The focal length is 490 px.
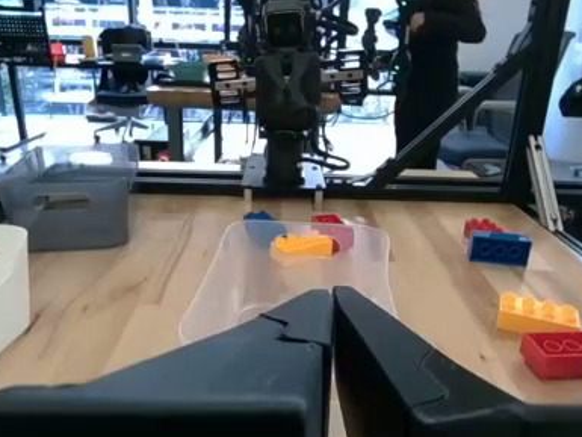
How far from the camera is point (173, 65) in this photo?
7.280ft

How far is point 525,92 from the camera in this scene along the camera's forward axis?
2.370 ft

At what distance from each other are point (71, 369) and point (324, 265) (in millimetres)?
280

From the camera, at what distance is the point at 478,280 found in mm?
531

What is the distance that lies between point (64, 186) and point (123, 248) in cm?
9.5

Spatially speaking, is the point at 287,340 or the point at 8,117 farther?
the point at 8,117

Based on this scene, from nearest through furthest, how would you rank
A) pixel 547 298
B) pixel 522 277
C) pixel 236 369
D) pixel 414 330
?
pixel 236 369 → pixel 414 330 → pixel 547 298 → pixel 522 277

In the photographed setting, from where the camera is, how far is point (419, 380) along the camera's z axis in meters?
0.064

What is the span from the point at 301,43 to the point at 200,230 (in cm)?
26.0

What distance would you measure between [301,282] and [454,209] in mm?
340

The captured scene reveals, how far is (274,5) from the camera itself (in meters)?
0.576

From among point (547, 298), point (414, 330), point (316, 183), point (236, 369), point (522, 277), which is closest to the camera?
point (236, 369)

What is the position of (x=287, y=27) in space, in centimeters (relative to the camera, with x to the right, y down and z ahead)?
(-0.4, -22.2, 57.1)

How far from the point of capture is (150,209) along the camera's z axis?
689 millimetres

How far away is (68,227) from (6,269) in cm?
14.2

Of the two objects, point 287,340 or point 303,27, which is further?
point 303,27

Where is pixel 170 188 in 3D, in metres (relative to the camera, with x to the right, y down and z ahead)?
(-0.188, -0.047, 0.760)

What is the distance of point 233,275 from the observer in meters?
0.516

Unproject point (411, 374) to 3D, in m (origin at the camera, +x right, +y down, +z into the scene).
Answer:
(0.016, 0.021, 0.066)

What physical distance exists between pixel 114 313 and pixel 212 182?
36.1 cm

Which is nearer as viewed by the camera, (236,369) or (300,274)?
(236,369)

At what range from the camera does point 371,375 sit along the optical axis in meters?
0.072

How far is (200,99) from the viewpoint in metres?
2.039
